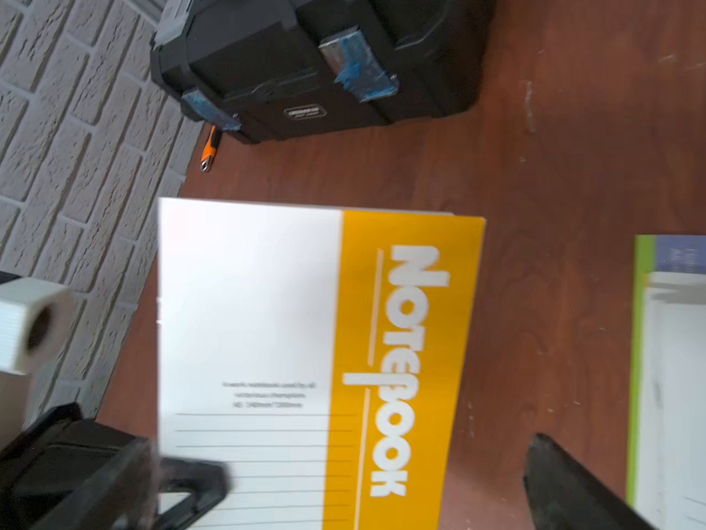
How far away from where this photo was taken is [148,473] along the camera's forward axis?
0.305ft

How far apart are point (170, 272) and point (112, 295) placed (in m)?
0.651

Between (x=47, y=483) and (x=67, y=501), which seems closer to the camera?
(x=67, y=501)

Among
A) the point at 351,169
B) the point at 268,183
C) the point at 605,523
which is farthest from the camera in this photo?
the point at 268,183

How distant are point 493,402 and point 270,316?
203 millimetres

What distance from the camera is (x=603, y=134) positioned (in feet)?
0.955

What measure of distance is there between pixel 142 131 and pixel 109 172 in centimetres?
9.7

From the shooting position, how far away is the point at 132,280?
2.339 ft

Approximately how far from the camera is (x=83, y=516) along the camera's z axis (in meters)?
0.070

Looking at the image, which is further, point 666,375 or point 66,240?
point 66,240

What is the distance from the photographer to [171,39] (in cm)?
42.5

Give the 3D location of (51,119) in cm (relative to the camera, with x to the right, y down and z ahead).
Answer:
(-49.9, -22.4, 58.2)

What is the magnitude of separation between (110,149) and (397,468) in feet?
2.374

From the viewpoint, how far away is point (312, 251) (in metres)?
0.158

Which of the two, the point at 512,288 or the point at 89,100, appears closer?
the point at 512,288

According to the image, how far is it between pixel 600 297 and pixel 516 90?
194 millimetres

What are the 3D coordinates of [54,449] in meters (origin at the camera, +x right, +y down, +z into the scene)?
(-0.143, 0.082, 0.175)

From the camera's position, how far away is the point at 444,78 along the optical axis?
32.6cm

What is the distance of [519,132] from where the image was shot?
1.089 ft

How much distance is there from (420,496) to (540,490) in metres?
0.108

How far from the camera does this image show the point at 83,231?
0.638 m

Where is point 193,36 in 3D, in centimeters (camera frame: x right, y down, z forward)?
(-17.9, -23.8, 39.5)

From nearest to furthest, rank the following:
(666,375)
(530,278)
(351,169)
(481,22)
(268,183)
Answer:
(666,375), (530,278), (481,22), (351,169), (268,183)
